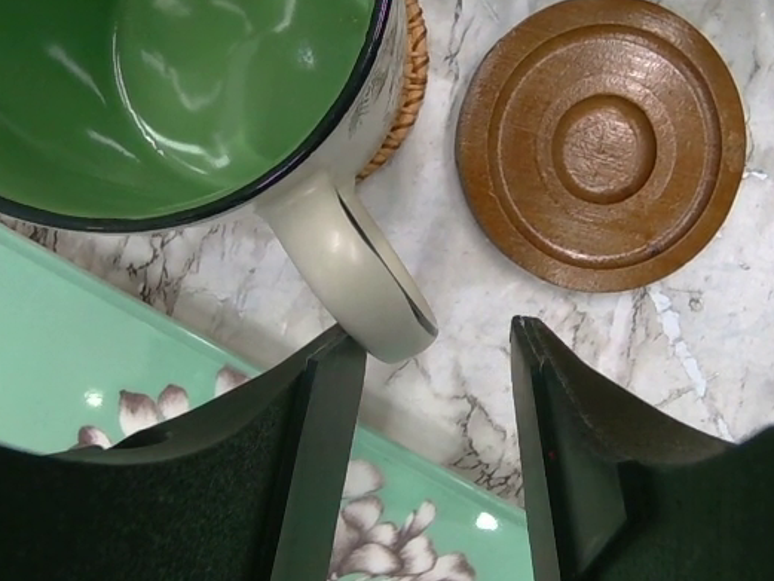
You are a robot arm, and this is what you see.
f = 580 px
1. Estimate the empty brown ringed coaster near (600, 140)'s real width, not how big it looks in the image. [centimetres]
11 cm
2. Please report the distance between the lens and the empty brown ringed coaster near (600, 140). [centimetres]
22 cm
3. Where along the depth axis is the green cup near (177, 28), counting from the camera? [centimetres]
17 cm
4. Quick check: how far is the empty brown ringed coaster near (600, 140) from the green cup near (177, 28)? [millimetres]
147 mm
